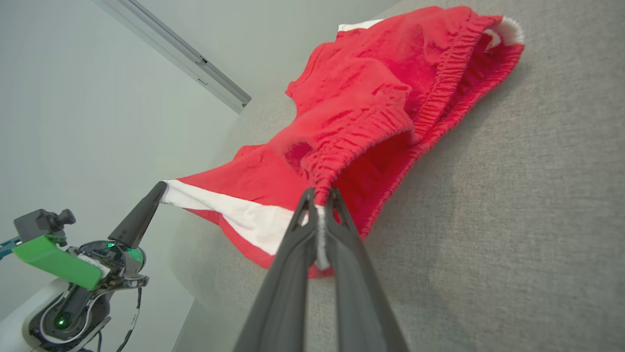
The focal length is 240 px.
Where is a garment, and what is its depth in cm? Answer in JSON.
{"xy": [441, 48], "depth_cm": 15.9}
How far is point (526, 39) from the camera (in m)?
0.163
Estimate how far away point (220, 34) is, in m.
0.870
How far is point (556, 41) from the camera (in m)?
0.147
